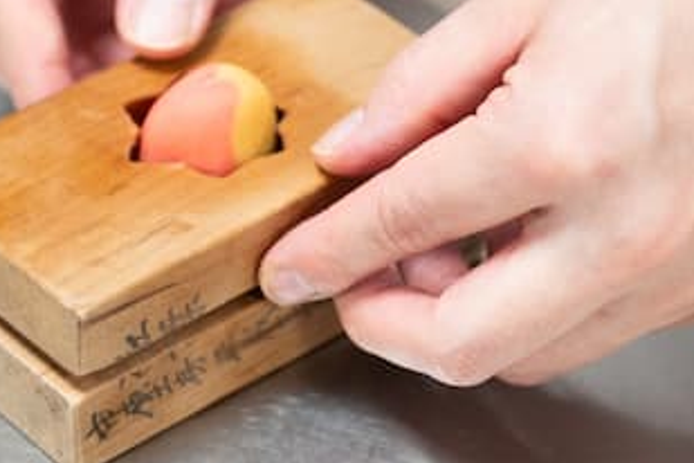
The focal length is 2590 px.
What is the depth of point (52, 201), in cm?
67.8
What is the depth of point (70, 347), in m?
0.65
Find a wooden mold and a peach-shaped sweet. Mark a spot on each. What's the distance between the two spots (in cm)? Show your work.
Wooden mold: pixel (131, 237), depth ≈ 66.7 cm
Peach-shaped sweet: pixel (209, 120), depth ≈ 69.2 cm
Offset across the image ≈ 3.7 cm
Depth offset = 69.2 − 66.7 = 2.5 cm
Straight-line distance = √(offset across the image² + depth offset²) = √(3.7² + 2.5²) = 4.5 cm
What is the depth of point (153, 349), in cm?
67.6
